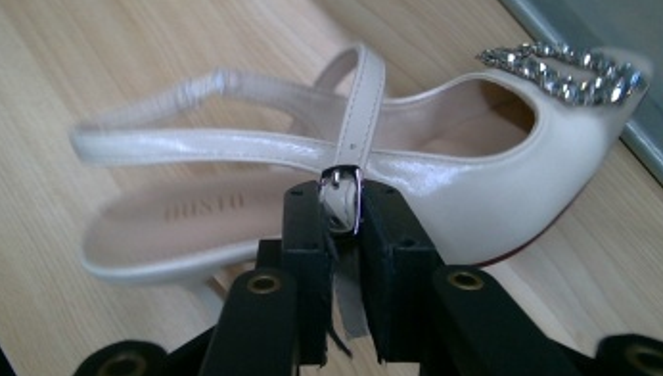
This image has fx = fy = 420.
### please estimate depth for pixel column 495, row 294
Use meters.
0.069

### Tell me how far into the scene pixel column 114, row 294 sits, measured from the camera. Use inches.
7.4

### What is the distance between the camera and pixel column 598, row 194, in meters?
0.218

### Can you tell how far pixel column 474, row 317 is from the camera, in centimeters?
6.3

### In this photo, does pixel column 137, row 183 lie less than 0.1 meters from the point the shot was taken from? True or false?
false

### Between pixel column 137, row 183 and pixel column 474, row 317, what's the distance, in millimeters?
180

